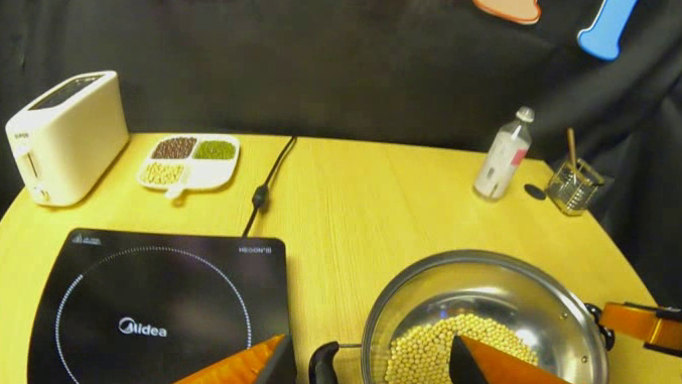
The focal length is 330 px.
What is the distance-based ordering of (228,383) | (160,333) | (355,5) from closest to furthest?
1. (228,383)
2. (160,333)
3. (355,5)

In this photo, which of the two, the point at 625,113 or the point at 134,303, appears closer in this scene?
the point at 134,303

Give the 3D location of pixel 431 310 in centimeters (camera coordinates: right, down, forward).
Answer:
(8.9, 13.6, 29.4)

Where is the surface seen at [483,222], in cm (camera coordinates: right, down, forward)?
(23.5, 5.6, 49.5)

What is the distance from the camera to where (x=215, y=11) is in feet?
1.382

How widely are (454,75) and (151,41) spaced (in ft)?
1.837

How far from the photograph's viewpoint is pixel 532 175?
2.146 ft

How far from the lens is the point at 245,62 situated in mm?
499

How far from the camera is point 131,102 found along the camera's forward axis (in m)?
0.513

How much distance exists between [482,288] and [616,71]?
0.681 meters

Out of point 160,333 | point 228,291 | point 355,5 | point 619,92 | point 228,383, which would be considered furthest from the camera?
point 619,92

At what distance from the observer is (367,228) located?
44.7 cm

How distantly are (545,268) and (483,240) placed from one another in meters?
0.117

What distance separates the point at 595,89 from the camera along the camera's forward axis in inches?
21.10

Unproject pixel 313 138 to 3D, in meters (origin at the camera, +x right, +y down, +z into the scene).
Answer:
(-0.055, -0.119, 0.625)

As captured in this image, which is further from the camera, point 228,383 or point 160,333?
point 160,333

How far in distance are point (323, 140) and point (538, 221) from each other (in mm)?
450

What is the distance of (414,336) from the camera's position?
0.275 metres

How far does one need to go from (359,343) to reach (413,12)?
0.539 m

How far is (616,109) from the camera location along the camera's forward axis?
571mm

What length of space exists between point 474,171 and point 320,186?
0.328m

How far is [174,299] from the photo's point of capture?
25.5 centimetres

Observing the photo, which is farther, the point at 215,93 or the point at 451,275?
the point at 215,93
